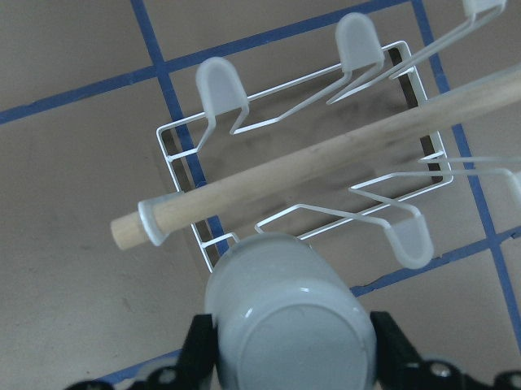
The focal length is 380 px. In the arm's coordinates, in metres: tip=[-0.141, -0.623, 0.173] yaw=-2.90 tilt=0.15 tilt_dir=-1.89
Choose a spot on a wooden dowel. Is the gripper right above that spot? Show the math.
Wooden dowel: pixel (496, 91)
Going straight down, the gripper lands at: (290, 333)
Offset right in the picture ≈ 0.091 m
Offset up in the picture ≈ 0.102 m
Picture right, in the arm's axes = (cos(yaw), sin(yaw)) = (cos(-2.90), sin(-2.90)) = (-0.971, -0.239)
Picture up, in the arm's axes = (-sin(yaw), cos(yaw)) = (0.239, -0.971)
Move = offset right × picture right + offset up × picture up = 0.091 × (-0.971, -0.239) + 0.102 × (0.239, -0.971) = (-0.064, -0.121) m
New position = tip + move = (-0.141, -0.623) + (-0.064, -0.121) = (-0.205, -0.744) m
Distance to move = √((-0.064)² + (-0.121)²) = 0.137 m
Lined up (within 0.02 m)? 0.137 ≥ 0.02, so no
